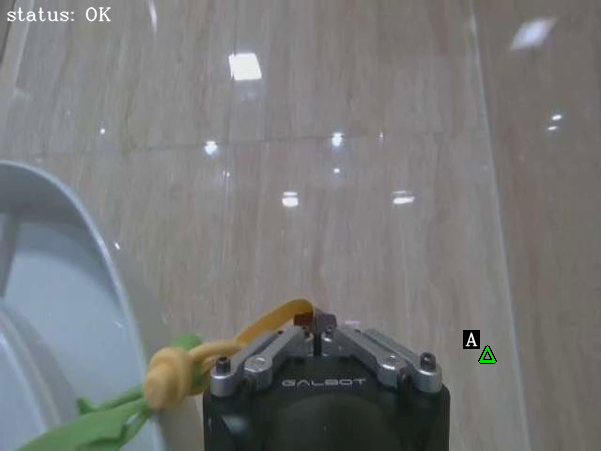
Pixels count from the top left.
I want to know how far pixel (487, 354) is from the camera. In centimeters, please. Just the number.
56.6
